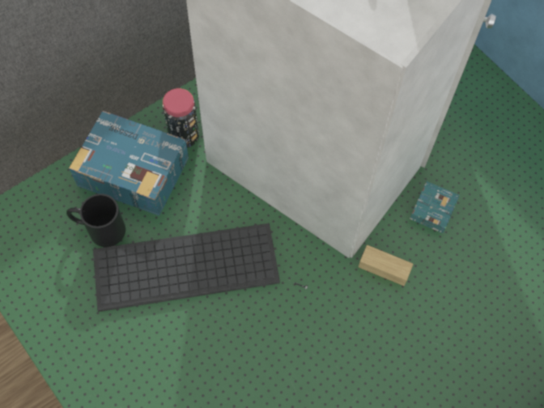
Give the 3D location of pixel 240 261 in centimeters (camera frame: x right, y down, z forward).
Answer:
(-6.4, 11.4, 154.8)

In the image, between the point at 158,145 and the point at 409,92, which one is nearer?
the point at 409,92

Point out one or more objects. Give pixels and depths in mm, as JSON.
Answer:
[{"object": "mug", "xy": [99, 216], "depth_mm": 1595}, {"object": "keyboard", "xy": [184, 267], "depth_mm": 1540}, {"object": "box", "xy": [434, 207], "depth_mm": 1595}]

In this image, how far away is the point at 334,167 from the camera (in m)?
1.311

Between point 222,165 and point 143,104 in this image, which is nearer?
point 222,165

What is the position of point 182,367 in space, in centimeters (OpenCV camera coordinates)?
(-16.9, 31.0, 146.9)

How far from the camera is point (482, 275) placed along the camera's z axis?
155.9cm

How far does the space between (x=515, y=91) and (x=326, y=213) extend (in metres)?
0.603

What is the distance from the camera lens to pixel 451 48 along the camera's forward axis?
1.179 m

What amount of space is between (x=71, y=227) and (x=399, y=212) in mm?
678

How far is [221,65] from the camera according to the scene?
129.2 cm

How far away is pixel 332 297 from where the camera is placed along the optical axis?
5.034 feet

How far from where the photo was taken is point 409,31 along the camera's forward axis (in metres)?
1.013

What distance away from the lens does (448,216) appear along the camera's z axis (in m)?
1.586

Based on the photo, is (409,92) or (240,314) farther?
(240,314)

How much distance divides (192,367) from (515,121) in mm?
893

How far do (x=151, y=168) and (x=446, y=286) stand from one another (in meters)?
0.641

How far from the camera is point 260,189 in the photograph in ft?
5.234
